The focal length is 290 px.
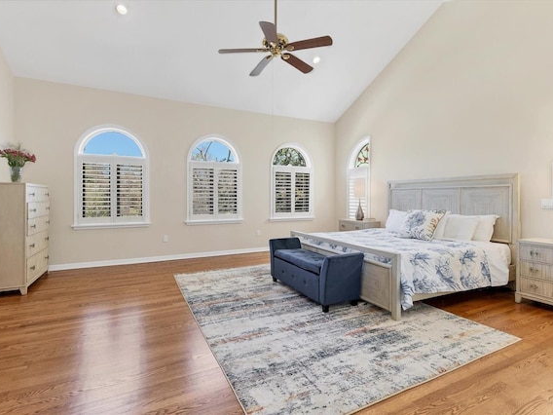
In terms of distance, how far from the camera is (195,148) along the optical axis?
5916 millimetres

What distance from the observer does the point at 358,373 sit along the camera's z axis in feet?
6.98

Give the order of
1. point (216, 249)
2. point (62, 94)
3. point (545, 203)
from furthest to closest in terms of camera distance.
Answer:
point (216, 249) → point (62, 94) → point (545, 203)

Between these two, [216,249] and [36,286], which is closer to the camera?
[36,286]

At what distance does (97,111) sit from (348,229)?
211 inches

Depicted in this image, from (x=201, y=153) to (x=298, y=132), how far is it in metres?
2.43

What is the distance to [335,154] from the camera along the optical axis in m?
7.48

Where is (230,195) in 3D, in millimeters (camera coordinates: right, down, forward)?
(-1018, -268, 6297)

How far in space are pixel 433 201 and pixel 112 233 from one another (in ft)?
18.6

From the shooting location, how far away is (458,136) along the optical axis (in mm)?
4719

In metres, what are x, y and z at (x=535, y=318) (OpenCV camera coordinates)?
(2.73, 1.17, 3.18)

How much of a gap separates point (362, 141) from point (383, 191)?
4.25 feet

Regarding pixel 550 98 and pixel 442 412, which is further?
pixel 550 98

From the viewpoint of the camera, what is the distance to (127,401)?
5.85 feet

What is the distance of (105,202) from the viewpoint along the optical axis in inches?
203

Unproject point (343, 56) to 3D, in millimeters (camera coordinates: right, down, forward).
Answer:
(1234, -2827, 5472)

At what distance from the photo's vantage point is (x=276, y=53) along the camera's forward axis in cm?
317

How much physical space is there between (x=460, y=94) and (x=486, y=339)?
3.70 meters

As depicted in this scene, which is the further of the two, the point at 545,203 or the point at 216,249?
the point at 216,249

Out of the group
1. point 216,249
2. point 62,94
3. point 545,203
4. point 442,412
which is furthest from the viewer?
point 216,249

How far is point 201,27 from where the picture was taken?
4383 mm

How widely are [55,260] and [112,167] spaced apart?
6.10ft

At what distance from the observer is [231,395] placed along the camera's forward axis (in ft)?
6.20
